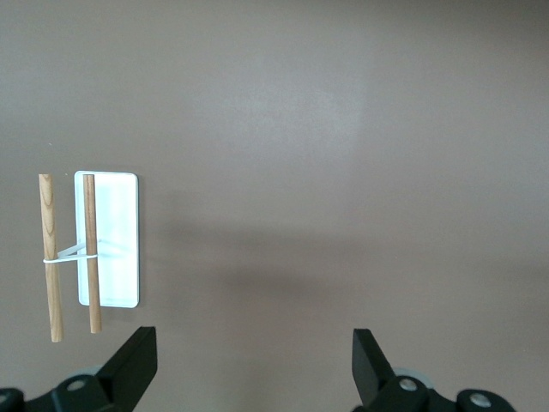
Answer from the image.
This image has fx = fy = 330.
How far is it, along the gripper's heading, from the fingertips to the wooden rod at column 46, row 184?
Approximately 24.7 cm
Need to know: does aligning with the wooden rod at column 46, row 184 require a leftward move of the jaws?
Yes
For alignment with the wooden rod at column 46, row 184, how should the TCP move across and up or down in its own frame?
27.3 cm to the left; 7.1 cm up
